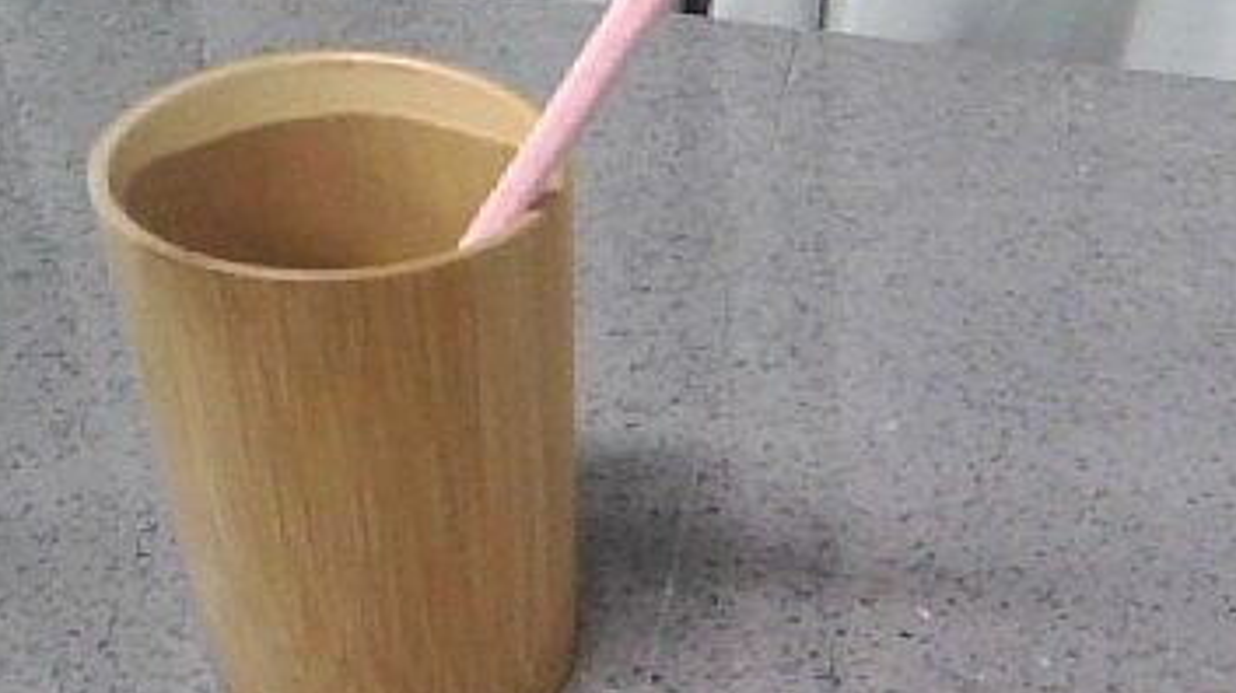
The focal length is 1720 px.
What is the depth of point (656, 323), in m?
0.502
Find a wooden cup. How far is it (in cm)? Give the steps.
Position in the image: (355, 376)
Opposite edges: (164, 458), (570, 352)
Span in pixels = sqrt((570 - 164)**2 + (458 - 352)**2) = 420 px
Physical span ~ 7.7 cm
Distance = focal length * physical span / span in pixels = 1720 * 7.7 / 420 = 31.5 cm
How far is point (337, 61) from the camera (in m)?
0.334
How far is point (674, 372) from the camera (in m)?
0.486
